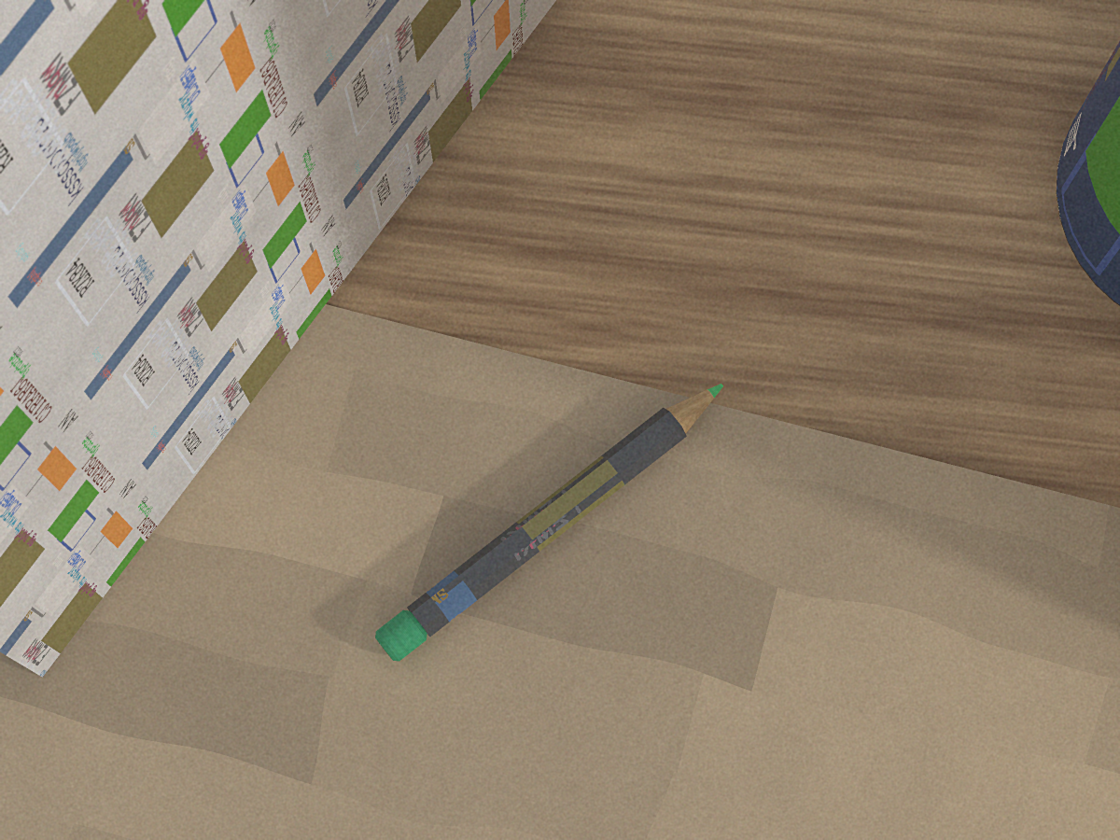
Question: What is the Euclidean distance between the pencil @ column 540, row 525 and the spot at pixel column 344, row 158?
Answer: approx. 3.8 inches

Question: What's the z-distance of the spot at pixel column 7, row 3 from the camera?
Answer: approx. 13.8 inches

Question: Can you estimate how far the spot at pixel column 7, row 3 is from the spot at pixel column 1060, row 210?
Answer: approx. 12.5 inches

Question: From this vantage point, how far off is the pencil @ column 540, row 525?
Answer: approx. 23.3 inches

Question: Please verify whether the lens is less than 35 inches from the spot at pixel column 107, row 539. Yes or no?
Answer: yes

